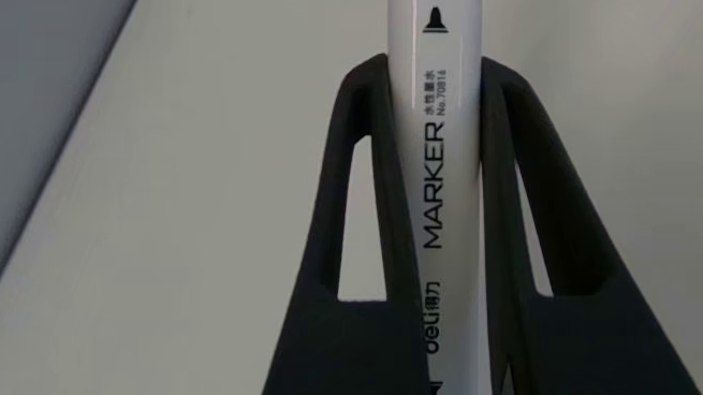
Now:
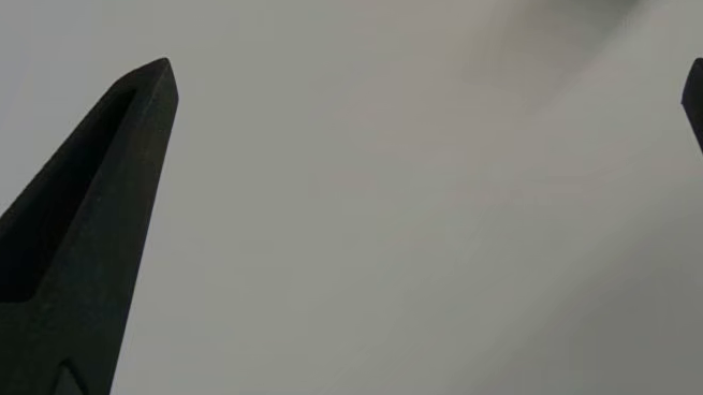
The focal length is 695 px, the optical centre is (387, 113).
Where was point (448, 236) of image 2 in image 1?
out of view
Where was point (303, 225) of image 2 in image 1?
out of view
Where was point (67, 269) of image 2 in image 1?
on the gripper
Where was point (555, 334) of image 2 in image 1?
out of view
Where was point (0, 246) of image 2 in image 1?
on the gripper
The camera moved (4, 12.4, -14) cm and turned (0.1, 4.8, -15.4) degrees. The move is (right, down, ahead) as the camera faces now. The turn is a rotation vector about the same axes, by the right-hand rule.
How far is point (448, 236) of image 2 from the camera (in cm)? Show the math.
Match in image 1: out of view, so can't triangulate
Depth by eye ≈ 31.9 cm
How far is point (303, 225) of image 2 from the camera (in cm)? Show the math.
Match in image 1: out of view, so can't triangulate
Depth by eye ≈ 33.9 cm
